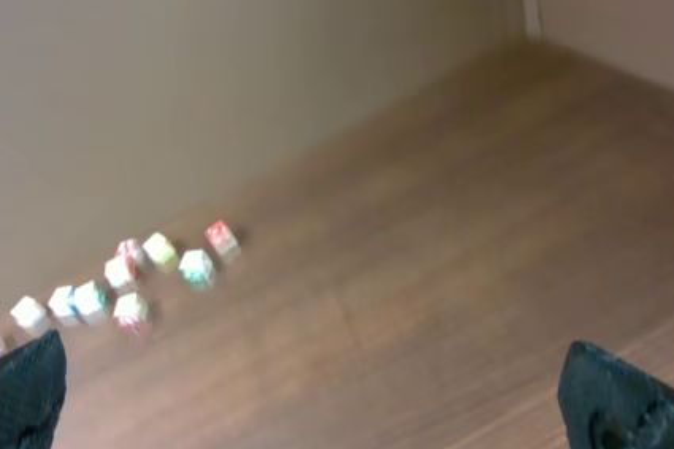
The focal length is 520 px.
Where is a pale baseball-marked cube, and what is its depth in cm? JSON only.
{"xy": [195, 264], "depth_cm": 66.9}
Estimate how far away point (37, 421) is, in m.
0.086
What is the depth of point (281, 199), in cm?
74.6
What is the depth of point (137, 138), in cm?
73.5
